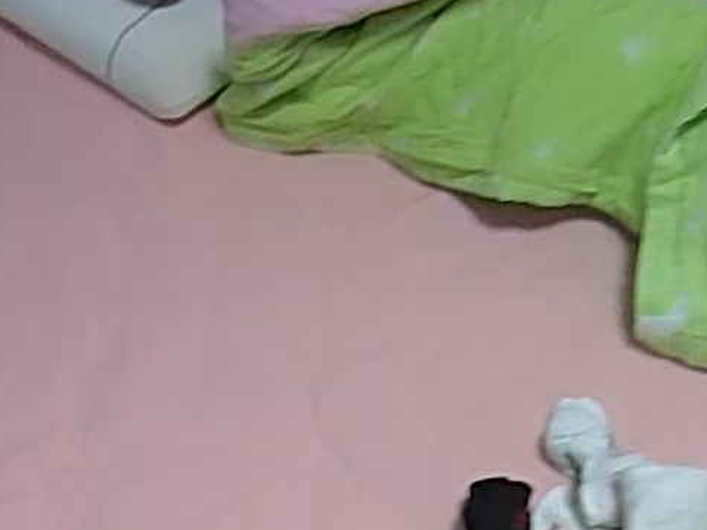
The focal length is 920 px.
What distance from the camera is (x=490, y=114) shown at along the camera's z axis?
92.0 cm

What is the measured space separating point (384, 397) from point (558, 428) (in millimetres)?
167

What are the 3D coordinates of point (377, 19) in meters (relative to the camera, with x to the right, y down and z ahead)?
(0.024, -0.248, 0.924)

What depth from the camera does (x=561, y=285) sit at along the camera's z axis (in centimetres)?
89.8

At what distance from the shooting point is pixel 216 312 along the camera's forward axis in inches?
37.24

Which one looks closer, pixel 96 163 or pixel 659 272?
pixel 659 272

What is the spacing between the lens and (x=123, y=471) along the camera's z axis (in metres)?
0.802

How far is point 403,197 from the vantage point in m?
0.993

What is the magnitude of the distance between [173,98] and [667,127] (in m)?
0.596

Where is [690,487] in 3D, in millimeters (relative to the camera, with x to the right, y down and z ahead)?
(247, 163, 672)

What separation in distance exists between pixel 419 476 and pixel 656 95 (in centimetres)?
42.4

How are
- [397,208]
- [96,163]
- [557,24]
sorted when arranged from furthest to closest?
[96,163], [397,208], [557,24]

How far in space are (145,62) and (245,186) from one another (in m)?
0.237

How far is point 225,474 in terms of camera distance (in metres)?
0.804

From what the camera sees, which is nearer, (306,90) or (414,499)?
(414,499)

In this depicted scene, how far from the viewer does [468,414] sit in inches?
32.79

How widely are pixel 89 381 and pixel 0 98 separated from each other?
50.2 centimetres

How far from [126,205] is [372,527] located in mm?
509

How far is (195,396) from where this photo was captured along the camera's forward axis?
866 millimetres

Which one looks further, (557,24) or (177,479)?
(557,24)

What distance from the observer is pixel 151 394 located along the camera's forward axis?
866mm

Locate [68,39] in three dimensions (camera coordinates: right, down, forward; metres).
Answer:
(-0.366, -0.291, 1.192)

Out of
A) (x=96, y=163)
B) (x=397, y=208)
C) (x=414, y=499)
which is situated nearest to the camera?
(x=414, y=499)
